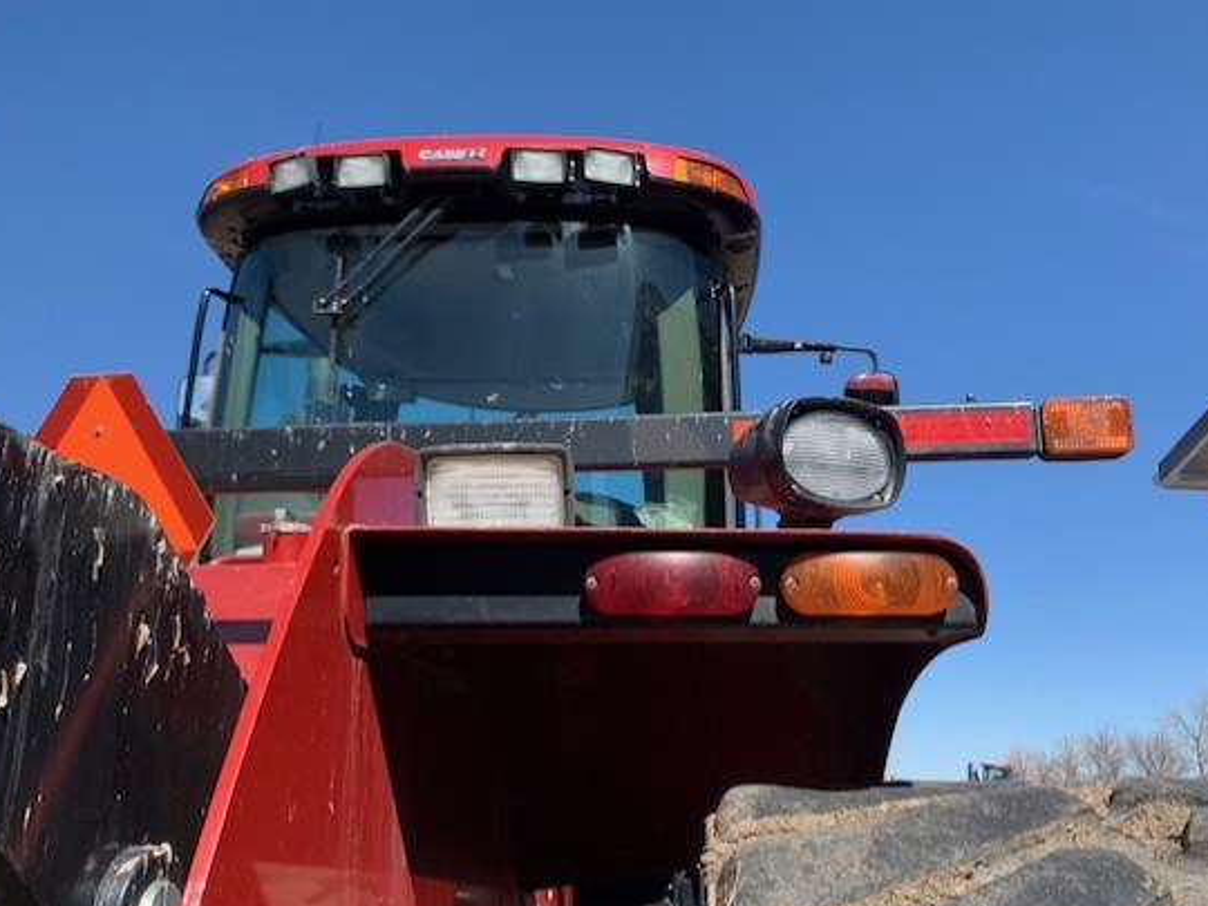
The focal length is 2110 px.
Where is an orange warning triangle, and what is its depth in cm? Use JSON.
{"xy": [128, 453], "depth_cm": 375.1}
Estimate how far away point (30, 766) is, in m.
2.865
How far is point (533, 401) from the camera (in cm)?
493.6
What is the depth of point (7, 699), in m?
2.820
